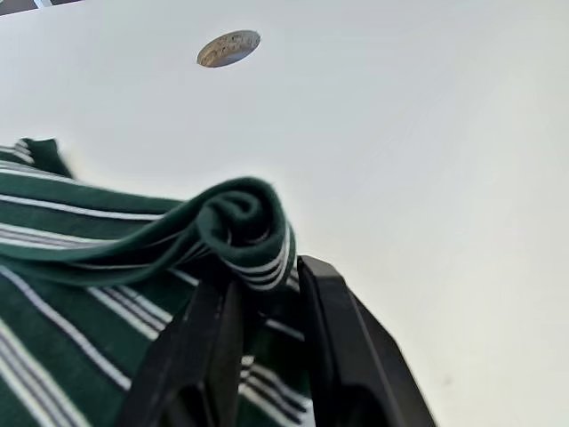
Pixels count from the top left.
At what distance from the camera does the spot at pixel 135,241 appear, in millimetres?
107 millimetres
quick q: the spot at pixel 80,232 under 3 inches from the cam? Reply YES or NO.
NO
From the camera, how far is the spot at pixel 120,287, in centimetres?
10.9 centimetres
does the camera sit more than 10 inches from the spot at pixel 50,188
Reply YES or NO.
NO
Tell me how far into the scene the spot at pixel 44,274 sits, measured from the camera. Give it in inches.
4.6 inches
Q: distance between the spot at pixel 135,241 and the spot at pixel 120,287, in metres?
0.020 metres
